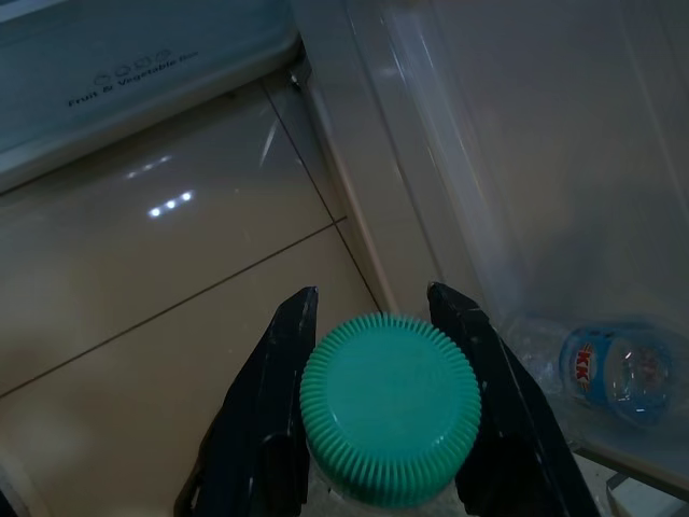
| camera range to the surface at 282,89 (cm) | 75 |
| viewer distance to the surface at 384,397 (cm) | 7 |
| the surface at 78,101–the surface at 305,63 distance (cm) | 33 |
| further back: the surface at 305,63 or the surface at 78,101 | surface at 305,63 |
| farther from viewpoint the surface at 16,98 vs the surface at 314,165 | surface at 314,165 |
